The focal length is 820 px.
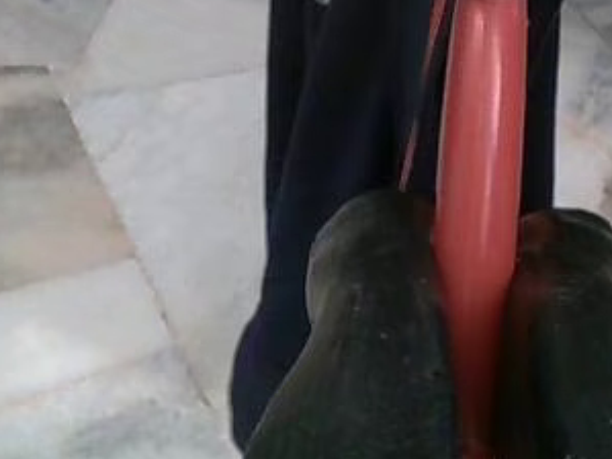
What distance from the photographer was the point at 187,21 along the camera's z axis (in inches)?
39.19

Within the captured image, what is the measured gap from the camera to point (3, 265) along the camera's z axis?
0.86 m

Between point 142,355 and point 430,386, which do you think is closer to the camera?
point 430,386

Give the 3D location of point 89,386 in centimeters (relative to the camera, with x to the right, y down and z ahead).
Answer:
(-20.0, 14.5, 79.7)

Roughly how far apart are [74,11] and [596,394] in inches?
40.53

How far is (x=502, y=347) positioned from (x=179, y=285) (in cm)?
77.9

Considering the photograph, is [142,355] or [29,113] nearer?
[142,355]

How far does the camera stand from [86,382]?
79.9 cm

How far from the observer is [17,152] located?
919 mm

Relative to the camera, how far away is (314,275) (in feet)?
0.27

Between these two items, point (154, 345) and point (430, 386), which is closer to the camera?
point (430, 386)

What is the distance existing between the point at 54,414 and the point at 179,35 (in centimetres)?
45.2

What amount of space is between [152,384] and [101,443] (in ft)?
0.22

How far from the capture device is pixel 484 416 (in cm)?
7.9

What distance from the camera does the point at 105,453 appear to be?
76.7cm

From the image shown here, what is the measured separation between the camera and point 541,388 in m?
0.07

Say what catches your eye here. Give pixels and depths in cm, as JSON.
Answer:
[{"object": "red bar", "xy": [477, 130], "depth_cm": 8.0}]

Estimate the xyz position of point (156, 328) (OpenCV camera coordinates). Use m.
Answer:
(-0.143, 0.096, 0.822)
